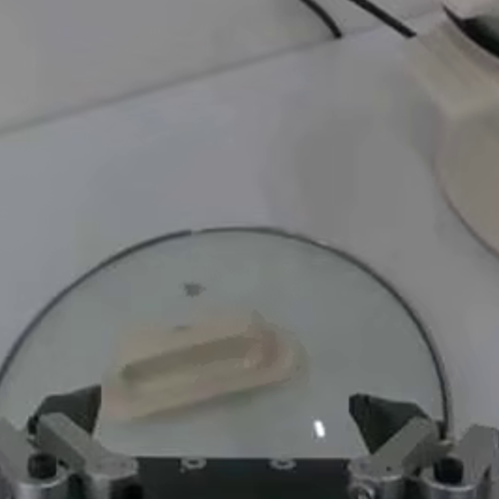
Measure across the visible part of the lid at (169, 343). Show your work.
Real size ≈ 26.6 cm
Endpoints: (17, 343), (430, 343)
Apparent size = 430 - 17 = 413 px
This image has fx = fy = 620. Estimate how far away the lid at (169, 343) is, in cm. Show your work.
Distance = focal length × real size / apparent size = 620 × 26.6 / 413 = 39.9 cm
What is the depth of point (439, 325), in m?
0.378
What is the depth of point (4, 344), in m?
0.434
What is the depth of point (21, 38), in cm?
56.0
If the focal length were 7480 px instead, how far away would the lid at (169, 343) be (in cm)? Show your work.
Distance = focal length × real size / apparent size = 7480 × 26.6 / 413 = 481.8 cm
